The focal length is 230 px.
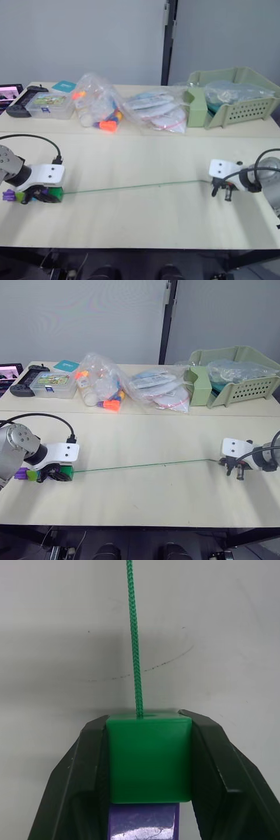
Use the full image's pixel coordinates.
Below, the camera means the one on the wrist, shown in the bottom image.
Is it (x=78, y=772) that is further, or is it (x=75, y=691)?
(x=75, y=691)

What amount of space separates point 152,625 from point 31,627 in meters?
0.056

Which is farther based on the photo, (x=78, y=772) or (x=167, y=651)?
(x=167, y=651)

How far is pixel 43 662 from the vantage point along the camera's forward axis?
0.106 meters

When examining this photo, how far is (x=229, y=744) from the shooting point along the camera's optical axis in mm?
69

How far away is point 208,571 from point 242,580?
0.016m

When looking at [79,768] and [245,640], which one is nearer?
[79,768]

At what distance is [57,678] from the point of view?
0.350 feet

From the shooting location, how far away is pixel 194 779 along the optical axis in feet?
0.245

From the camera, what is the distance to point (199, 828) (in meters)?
0.072

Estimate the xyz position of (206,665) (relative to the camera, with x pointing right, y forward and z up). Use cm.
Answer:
(3.1, 10.8, 1.6)

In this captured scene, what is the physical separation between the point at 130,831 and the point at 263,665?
0.300 feet

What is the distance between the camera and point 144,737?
0.077 m

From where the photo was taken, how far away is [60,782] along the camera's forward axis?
0.060 metres

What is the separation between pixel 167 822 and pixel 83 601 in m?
0.097

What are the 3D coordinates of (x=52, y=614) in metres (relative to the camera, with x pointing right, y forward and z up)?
(-0.041, 0.104, 0.040)

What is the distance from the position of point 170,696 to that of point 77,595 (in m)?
0.062

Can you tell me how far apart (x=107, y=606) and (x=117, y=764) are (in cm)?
6.9

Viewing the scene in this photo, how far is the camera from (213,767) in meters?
0.062

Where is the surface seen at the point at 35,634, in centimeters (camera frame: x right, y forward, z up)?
(-4.9, 10.5, 3.1)

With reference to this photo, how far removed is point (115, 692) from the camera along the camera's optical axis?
0.352 feet
